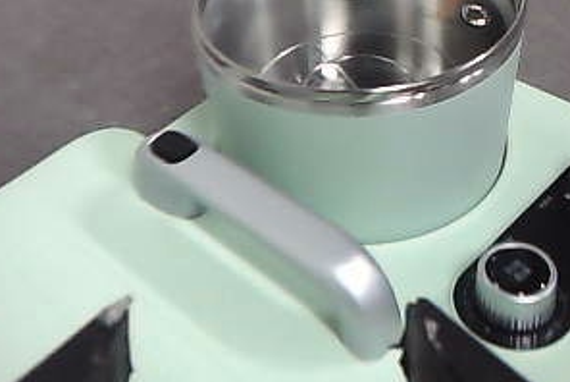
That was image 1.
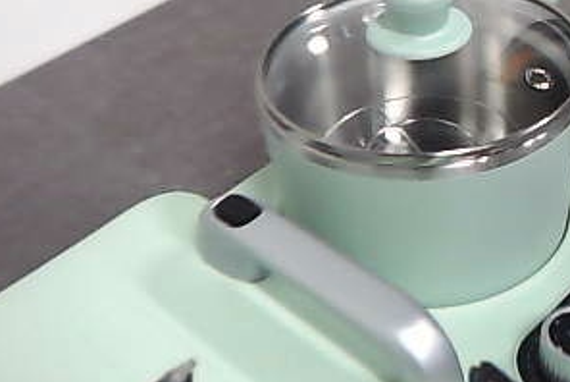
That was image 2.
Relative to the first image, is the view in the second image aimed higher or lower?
higher
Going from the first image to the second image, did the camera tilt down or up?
up
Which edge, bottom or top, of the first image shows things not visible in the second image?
bottom
